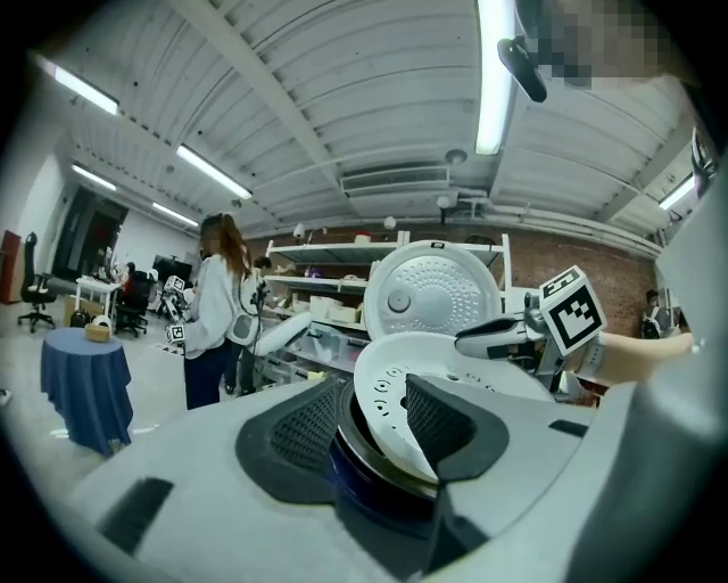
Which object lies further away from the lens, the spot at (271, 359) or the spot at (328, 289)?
spot at (328, 289)
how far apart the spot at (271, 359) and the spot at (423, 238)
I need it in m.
2.45
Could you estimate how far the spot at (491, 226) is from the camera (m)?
1.99
